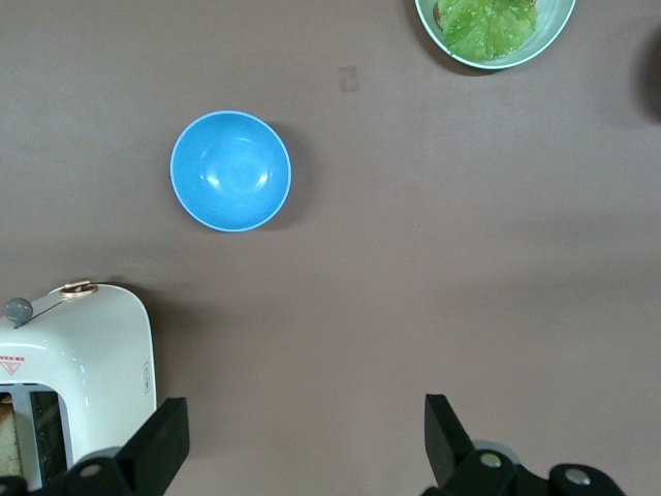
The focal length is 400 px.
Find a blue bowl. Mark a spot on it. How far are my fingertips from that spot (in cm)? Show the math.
Where the fingertips would meet: at (308, 403), depth ~ 16.4 cm
Blue bowl: at (230, 165), depth ~ 49.6 cm
Ahead = object depth - fingertip depth = 49.6 - 16.4 = 33.2 cm
Right of the fingertips ~ -11.7 cm
Down from the fingertips ~ -17.0 cm
Straight-line distance = sqrt(ahead**2 + right**2 + down**2) = sqrt(33.2**2 + (-11.7)**2 + (-17.0)**2) = 39.1 cm
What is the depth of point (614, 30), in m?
0.50
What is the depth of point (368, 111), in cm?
49.9
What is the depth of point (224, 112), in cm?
44.7
